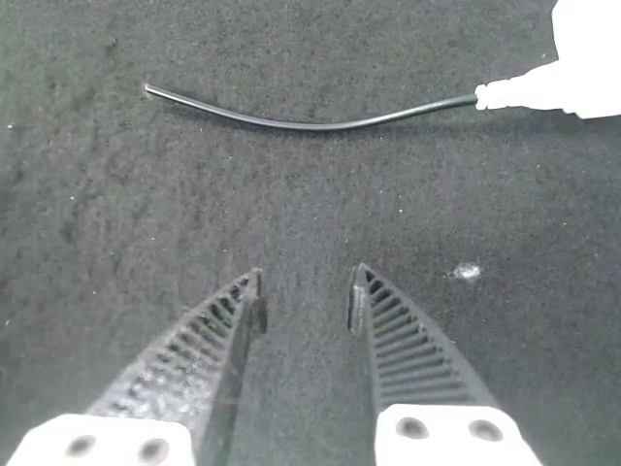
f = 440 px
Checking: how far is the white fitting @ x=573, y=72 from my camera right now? About 5.9 in.
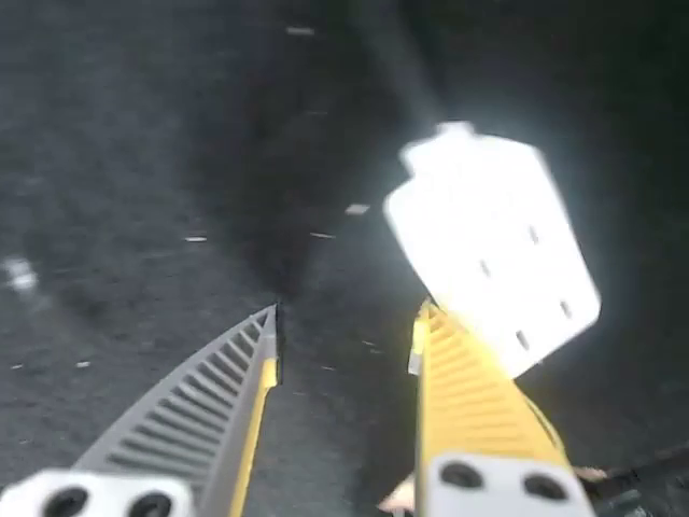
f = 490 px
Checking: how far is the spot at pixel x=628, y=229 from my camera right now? About 5.0 in.
